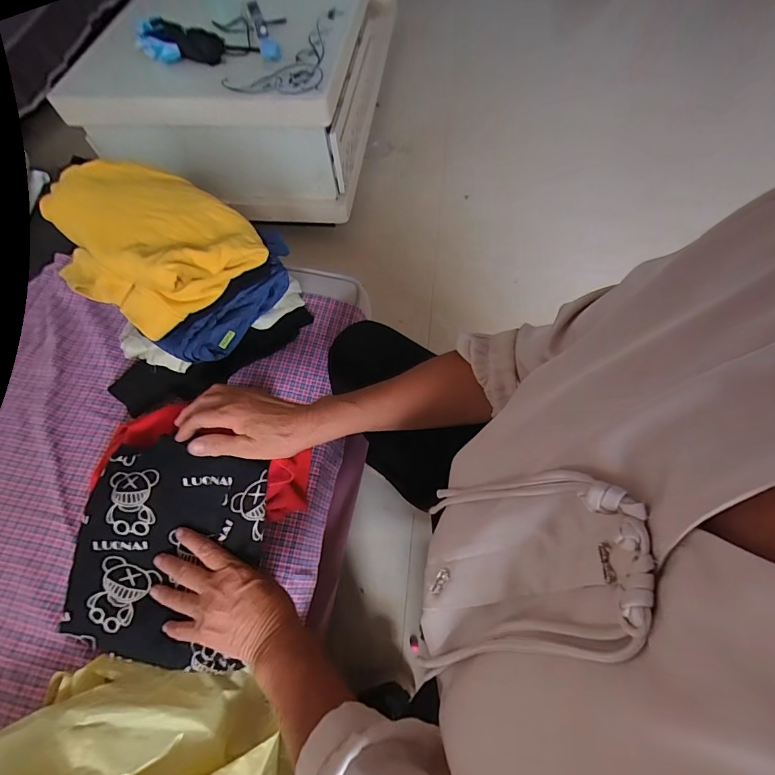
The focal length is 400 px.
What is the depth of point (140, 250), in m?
0.409
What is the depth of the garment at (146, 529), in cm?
44.0
